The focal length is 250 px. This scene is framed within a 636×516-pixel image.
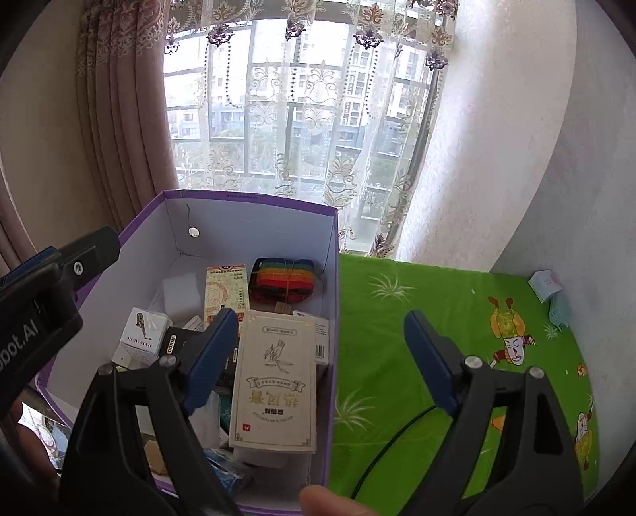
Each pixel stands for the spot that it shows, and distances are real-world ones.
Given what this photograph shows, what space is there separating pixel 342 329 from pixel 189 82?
724mm

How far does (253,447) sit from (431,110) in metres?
0.700

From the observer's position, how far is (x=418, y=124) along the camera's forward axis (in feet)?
1.816

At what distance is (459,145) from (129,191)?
35.83 inches

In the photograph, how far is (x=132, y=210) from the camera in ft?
1.778

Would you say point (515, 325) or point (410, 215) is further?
point (410, 215)

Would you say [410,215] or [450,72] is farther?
[410,215]

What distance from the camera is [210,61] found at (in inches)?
17.40

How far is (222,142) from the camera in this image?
2.067 feet

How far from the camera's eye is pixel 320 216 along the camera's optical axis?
0.936ft

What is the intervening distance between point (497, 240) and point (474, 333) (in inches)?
8.25

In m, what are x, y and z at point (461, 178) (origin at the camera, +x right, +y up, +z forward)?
(0.367, 0.181, 0.547)

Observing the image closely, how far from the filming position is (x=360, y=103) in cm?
54.2

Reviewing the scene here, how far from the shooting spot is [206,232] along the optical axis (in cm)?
32.1

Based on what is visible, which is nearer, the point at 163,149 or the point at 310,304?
the point at 310,304

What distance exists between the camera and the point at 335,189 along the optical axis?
721 millimetres

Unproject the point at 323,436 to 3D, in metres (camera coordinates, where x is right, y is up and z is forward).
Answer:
(0.001, -0.122, 0.123)
